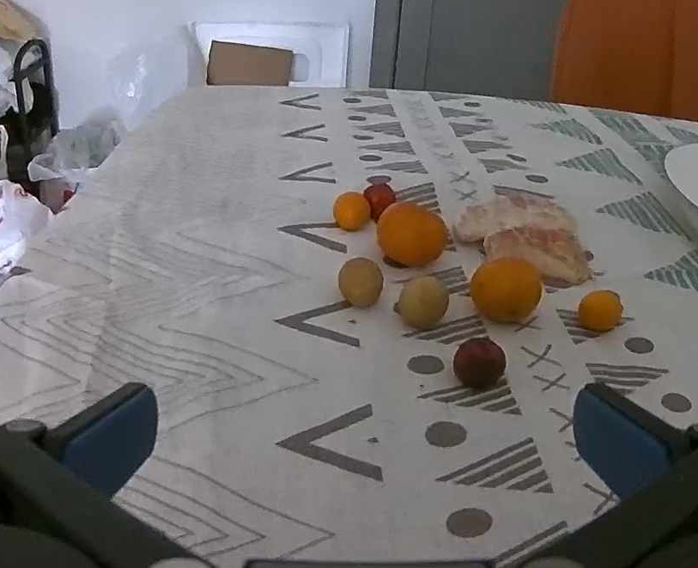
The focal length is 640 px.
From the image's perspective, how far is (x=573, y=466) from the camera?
265 millimetres

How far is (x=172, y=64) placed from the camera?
1623mm

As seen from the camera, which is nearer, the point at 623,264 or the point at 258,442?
the point at 258,442

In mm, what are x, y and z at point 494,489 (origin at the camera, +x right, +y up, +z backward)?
(60, -87, -254)

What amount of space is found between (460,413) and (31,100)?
1.813 m

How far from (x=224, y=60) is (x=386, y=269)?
1544 mm

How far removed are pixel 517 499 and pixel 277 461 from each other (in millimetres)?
101

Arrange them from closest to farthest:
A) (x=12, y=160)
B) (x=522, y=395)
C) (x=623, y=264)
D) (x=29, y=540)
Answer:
(x=29, y=540)
(x=522, y=395)
(x=623, y=264)
(x=12, y=160)

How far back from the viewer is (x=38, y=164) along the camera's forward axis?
1638 mm

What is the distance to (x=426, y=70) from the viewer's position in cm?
181.4

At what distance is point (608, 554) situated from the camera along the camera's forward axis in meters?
0.064

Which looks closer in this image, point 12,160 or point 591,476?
point 591,476

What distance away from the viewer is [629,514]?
0.233 feet

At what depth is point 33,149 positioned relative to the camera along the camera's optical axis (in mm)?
1727

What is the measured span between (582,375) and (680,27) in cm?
83.1

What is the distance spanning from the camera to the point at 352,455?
0.267m

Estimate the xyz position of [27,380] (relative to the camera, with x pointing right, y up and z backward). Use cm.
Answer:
(-15.7, -4.9, -28.4)

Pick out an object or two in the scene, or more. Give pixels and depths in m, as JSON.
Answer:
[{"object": "orange chair", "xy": [674, 50], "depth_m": 0.884}, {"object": "dark red plum", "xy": [478, 362], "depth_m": 0.303}, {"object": "small orange citrus", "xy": [599, 311], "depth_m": 0.341}]
